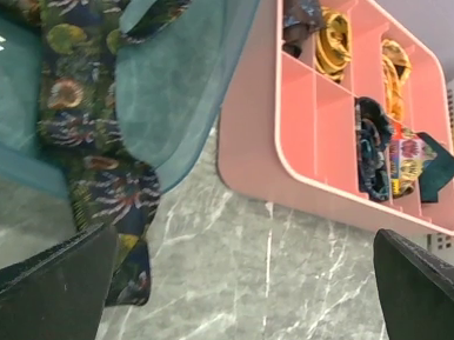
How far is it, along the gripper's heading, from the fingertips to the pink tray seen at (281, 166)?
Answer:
The pink tray seen at (281, 166): 14.2 cm.
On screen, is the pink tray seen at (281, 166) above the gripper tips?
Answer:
Yes.
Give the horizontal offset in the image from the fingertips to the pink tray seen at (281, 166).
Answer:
Close to 1.9 cm to the right.
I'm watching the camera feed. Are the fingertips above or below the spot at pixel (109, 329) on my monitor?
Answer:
The fingertips appear above the spot at pixel (109, 329) in the photo.
